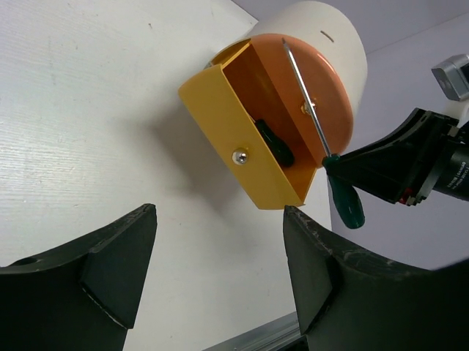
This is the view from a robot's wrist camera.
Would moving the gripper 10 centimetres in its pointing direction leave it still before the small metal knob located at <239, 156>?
Yes.
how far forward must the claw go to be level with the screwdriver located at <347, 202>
11.6 centimetres.
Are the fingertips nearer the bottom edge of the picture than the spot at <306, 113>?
Yes.
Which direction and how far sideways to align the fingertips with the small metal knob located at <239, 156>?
Right: 1.8 centimetres.
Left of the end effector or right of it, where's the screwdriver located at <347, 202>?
Right.
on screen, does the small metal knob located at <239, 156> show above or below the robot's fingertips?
Above.
